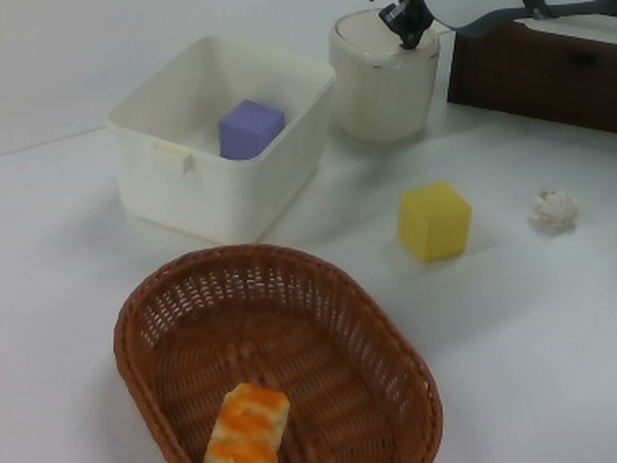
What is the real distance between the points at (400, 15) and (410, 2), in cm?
2.7
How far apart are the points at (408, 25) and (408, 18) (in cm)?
1.2
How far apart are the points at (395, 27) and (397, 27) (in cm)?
0.7
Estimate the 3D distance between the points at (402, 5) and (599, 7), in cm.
36.3
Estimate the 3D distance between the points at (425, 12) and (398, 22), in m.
0.033
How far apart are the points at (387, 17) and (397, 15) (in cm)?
1.2
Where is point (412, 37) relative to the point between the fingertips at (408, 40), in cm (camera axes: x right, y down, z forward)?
0.4, -0.2, -2.5
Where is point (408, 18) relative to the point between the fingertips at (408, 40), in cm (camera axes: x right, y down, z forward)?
0.0, -2.2, -4.6
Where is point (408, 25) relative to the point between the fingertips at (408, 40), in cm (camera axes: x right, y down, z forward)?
0.0, -1.3, -5.5
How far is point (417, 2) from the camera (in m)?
1.152
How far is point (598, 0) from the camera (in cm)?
83.5
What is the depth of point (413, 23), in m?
1.208
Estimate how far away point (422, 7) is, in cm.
117.1
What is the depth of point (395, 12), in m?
1.162
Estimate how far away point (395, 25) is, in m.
1.163
